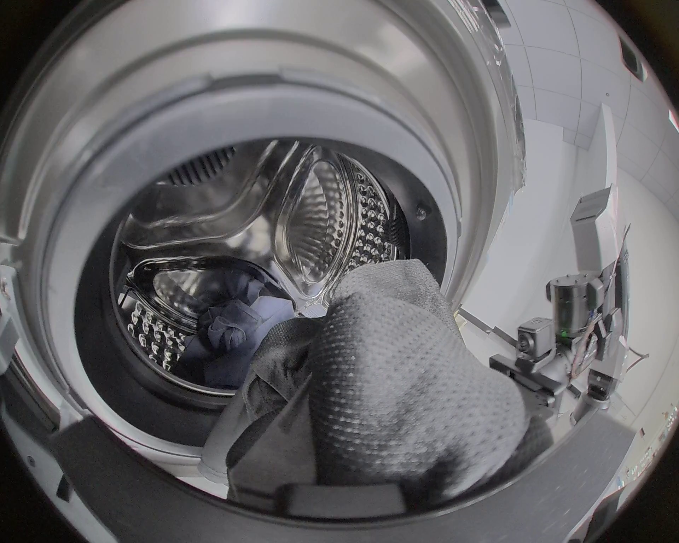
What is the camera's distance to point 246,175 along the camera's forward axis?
0.27m

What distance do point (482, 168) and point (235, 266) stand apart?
40.2 cm

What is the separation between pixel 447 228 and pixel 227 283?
1.318 ft

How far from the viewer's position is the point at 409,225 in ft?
0.50

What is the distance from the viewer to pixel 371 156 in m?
0.07

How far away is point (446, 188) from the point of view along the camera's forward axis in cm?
9.7

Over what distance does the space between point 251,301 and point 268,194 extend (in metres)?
0.26

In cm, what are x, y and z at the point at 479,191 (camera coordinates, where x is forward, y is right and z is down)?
(13.4, 12.8, -7.3)

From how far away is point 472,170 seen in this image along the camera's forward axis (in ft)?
0.38

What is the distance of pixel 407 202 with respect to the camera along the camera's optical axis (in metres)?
0.12

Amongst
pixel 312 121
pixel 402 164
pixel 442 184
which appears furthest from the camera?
pixel 442 184

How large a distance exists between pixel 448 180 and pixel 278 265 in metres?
0.35

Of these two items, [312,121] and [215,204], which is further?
[215,204]

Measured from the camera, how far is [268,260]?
36.2cm

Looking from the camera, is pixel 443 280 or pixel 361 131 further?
pixel 443 280

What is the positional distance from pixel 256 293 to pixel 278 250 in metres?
0.14

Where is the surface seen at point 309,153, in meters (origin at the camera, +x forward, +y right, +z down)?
(0.319, -0.058, -0.231)

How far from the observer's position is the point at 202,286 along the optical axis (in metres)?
0.32

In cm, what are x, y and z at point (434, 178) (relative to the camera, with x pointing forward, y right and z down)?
(8.6, 5.1, -5.0)

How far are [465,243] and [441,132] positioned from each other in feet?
0.42

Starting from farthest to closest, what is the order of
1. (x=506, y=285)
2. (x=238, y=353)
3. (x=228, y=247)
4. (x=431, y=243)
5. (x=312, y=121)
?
(x=506, y=285) → (x=228, y=247) → (x=238, y=353) → (x=431, y=243) → (x=312, y=121)

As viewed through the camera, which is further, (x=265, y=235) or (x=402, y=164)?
(x=265, y=235)

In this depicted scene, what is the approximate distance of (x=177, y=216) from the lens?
0.24 meters
